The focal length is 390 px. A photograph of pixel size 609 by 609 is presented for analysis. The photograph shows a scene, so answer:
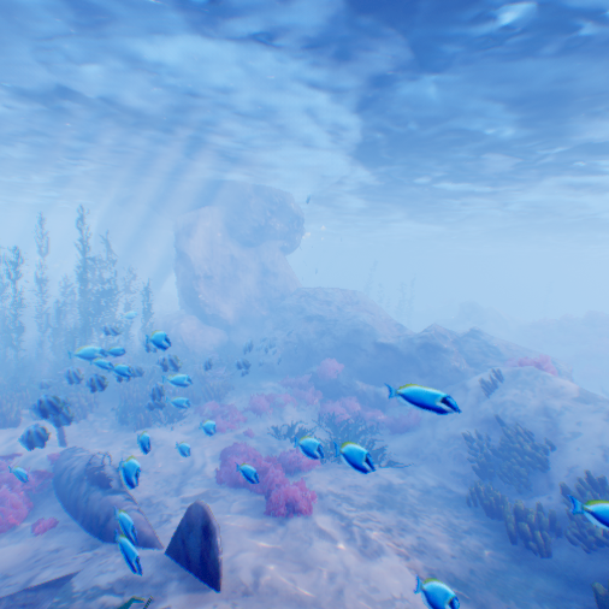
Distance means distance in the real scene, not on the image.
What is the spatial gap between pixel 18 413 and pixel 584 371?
33.2 meters

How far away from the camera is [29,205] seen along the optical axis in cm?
4545

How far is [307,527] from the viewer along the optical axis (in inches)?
299

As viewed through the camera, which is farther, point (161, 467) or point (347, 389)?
point (347, 389)

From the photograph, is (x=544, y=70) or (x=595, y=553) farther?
(x=544, y=70)

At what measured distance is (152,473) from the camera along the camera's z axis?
1173cm

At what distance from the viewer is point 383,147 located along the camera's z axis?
62.7 feet

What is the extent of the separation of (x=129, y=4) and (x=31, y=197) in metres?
38.7

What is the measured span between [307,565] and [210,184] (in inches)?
1051

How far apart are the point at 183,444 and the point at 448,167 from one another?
20213mm

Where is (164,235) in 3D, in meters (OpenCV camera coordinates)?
(-14.20, -6.93, 39.34)

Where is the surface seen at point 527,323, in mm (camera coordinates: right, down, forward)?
(19946, 1731, 34243)

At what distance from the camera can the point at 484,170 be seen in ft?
71.6

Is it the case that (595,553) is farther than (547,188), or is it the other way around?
(547,188)

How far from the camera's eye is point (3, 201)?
43837mm

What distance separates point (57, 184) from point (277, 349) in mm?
25355

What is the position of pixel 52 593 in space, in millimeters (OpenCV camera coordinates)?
(-3509, 4036, 5251)

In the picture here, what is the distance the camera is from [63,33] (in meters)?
11.3

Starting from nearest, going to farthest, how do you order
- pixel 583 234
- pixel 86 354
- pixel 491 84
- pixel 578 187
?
pixel 86 354, pixel 491 84, pixel 578 187, pixel 583 234

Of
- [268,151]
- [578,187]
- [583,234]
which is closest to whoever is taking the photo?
[268,151]

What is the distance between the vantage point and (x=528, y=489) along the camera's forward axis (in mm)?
10223

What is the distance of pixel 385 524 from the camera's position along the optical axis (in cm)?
828

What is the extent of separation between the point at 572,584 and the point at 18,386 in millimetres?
19295
